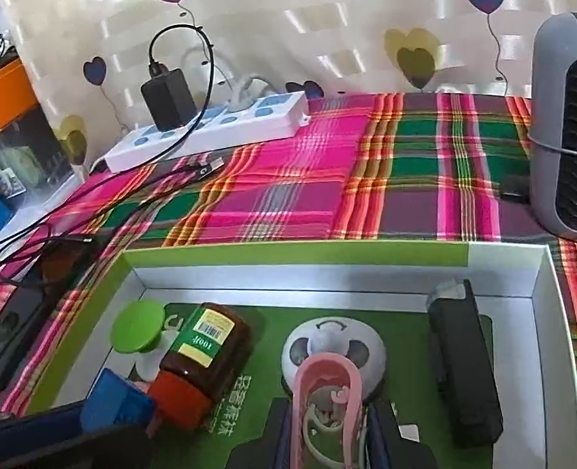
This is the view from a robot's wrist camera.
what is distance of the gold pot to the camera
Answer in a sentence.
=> I can't find the gold pot in this picture.
